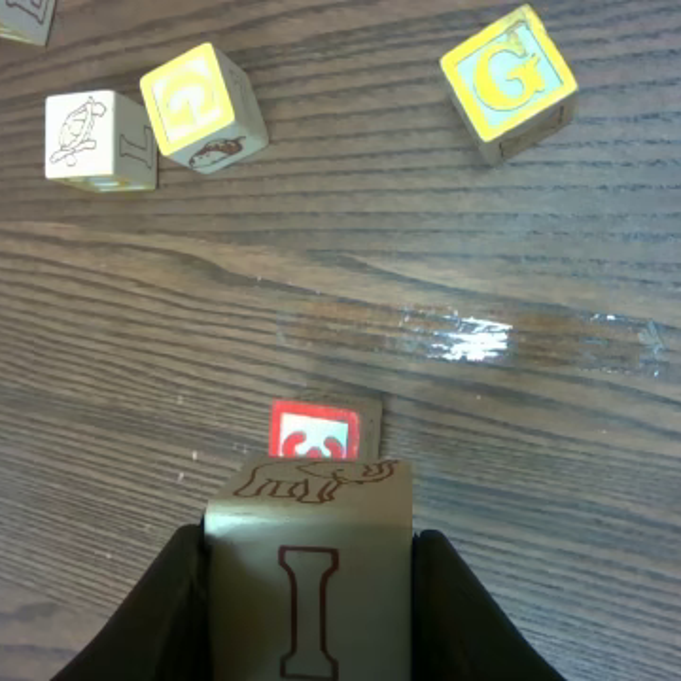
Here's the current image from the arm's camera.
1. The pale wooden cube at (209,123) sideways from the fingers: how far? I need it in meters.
That's 0.042 m left.
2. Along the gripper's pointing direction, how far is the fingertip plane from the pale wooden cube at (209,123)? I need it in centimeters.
Looks like 14.4 cm.
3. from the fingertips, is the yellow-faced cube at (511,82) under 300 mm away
yes
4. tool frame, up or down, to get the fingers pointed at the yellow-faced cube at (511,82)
Move the gripper up.
